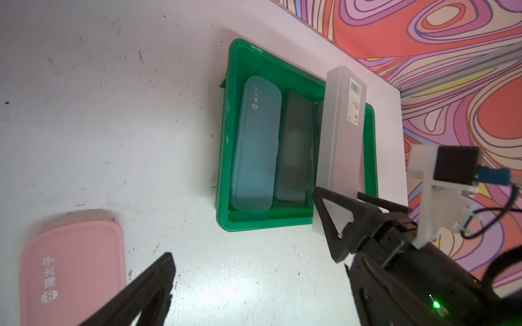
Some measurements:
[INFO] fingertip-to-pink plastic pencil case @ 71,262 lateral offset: 18.8 centimeters to the left
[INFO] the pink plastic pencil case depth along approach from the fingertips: 5.6 centimeters
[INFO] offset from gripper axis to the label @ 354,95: 13.5 centimeters to the right; 4.7 centimeters up
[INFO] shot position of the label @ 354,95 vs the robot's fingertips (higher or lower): higher
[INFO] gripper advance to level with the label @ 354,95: 21.4 centimeters
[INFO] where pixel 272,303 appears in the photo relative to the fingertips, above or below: below
